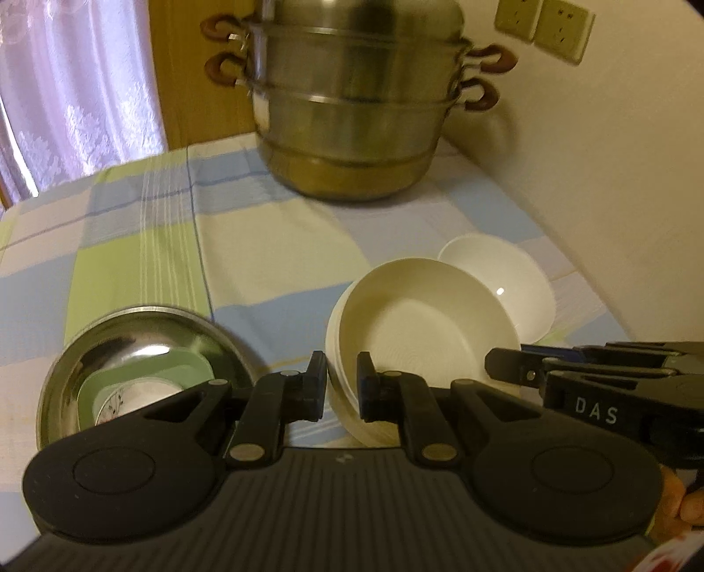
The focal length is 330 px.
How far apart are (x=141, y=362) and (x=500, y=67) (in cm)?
49.7

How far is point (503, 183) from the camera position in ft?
1.661

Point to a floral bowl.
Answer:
(128,401)

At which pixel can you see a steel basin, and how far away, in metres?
(132, 348), 0.248 metres

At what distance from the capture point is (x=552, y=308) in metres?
0.265

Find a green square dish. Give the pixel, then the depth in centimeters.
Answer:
(176,374), 25.4 centimeters

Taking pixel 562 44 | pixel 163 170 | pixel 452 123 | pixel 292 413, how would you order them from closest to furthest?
1. pixel 292 413
2. pixel 562 44
3. pixel 163 170
4. pixel 452 123

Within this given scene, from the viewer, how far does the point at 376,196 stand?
0.408m

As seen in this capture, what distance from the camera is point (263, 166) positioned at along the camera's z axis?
46.9cm

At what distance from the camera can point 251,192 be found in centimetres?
42.7

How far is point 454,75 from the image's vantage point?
0.320 metres

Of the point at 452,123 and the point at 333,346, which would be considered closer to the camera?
the point at 333,346

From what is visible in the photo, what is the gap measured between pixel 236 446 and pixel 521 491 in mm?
57

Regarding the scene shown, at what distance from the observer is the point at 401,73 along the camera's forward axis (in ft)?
0.938

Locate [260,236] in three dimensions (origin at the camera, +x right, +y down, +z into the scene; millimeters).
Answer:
(-97, -49, 376)

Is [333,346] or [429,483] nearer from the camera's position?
[429,483]

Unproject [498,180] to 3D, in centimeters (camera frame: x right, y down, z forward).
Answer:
(27.2, -17.3, 51.4)

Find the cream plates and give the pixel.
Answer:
(423, 325)

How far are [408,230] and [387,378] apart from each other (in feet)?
1.052

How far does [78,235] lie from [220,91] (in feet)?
1.043

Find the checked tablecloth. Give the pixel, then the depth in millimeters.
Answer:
(264, 246), 367 millimeters

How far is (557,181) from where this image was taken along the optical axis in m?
0.403
